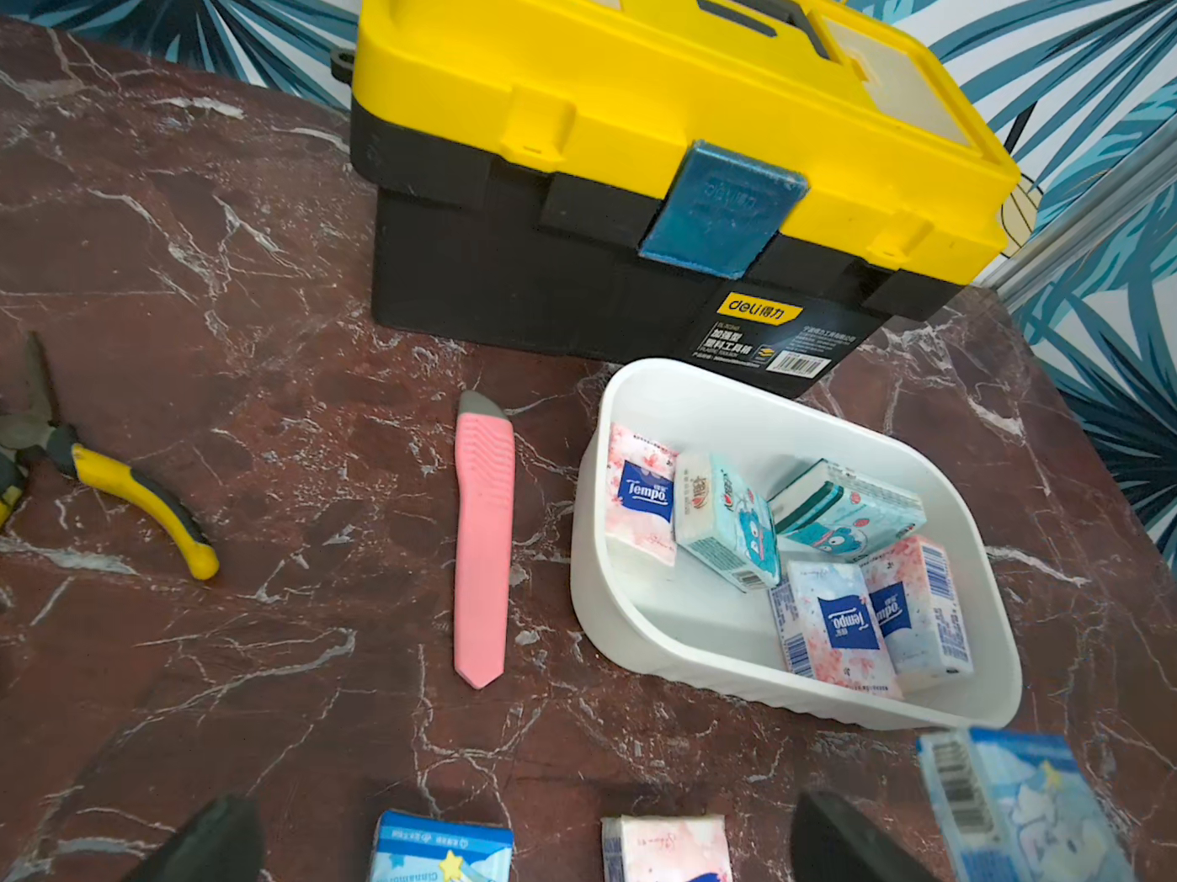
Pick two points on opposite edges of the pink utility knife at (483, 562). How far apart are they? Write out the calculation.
Actual size ≈ 15.3 cm
Edges: (482, 687), (485, 397)
Size in the image = sqrt((485 - 482)^2 + (687 - 397)^2) = 290 px
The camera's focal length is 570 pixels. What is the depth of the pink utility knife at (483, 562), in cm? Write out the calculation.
Depth = focal length * actual size / size in the image = 570 * 15.3 / 290 = 30.1 cm
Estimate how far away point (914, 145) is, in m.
0.277
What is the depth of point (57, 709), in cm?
21.9
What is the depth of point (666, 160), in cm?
25.8
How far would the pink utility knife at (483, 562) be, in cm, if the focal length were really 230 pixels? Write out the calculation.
Depth = focal length * actual size / size in the image = 230 * 15.3 / 290 = 12.1 cm
